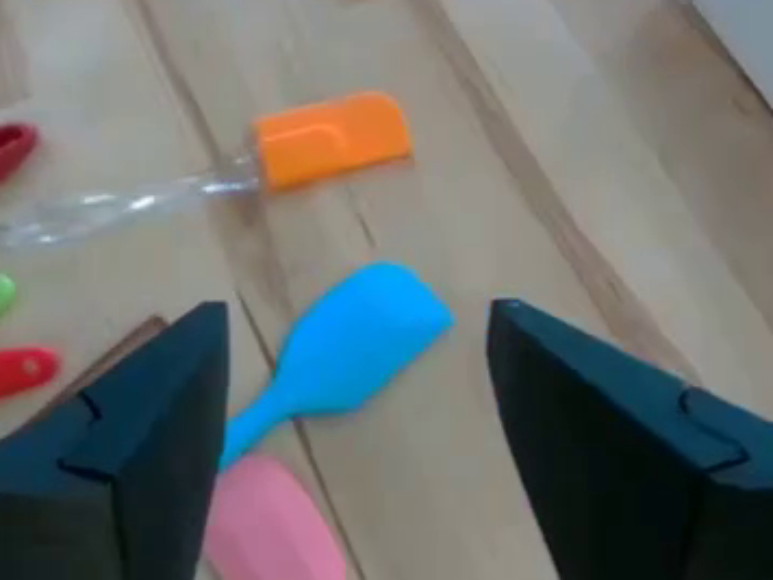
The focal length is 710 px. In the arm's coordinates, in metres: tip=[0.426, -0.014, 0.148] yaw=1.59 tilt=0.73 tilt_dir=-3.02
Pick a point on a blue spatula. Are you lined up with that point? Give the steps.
Blue spatula: at (339, 346)
Where the gripper would land if it went straight down: (375, 424)
Offset right in the picture ~ -0.012 m
Offset up in the picture ~ 0.027 m
Picture right, in the arm's axes = (cos(yaw), sin(yaw)) = (cos(1.59), sin(1.59)) = (-0.019, 1.000)
Picture up, in the arm's axes = (-sin(yaw), cos(yaw)) = (-1.000, -0.019)
Move = offset right * picture right + offset up * picture up = -0.012 * (-0.019, 1.000) + 0.027 * (-1.000, -0.019) = (-0.027, -0.013) m
Goal = tip + move = (0.426, -0.014) + (-0.027, -0.013) = (0.399, -0.027) m
Distance to move = sqrt((-0.027)**2 + (-0.013)**2) = 0.030 m
Lined up (within 0.02 m)? 0.030 >= 0.02, so no
